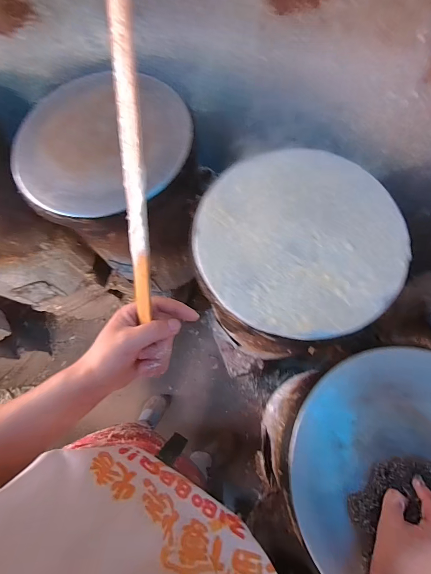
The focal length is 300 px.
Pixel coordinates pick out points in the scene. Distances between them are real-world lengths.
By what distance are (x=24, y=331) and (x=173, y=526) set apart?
4.962 feet

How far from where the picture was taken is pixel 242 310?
51.5cm

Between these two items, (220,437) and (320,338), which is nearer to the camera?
(320,338)

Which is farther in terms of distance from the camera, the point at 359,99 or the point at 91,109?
the point at 359,99

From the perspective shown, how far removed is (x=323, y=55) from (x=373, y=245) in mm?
472

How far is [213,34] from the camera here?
2.306 ft

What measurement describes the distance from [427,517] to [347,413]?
14.3 centimetres

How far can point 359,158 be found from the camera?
86.3 centimetres

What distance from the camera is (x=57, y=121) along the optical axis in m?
0.647

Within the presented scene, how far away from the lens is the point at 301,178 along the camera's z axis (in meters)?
0.578

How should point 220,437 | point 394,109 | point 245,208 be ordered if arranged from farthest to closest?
1. point 220,437
2. point 394,109
3. point 245,208

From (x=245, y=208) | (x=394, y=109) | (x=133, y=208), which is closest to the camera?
(x=133, y=208)

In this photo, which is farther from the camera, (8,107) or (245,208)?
(8,107)

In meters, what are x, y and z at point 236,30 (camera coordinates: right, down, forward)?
(0.048, -0.580, 0.687)

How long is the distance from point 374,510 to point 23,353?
4.204 feet

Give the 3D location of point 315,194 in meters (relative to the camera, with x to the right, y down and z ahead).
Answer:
(0.186, -0.174, 0.570)

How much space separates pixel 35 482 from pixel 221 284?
0.370m

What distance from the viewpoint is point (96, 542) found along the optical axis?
206 mm

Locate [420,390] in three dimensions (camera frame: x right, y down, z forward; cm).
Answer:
(32.4, 16.4, 48.0)

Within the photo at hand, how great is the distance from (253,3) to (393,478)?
909 millimetres

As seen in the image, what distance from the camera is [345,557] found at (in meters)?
0.406

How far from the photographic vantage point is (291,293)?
518 millimetres

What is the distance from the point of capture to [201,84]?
79.7 centimetres
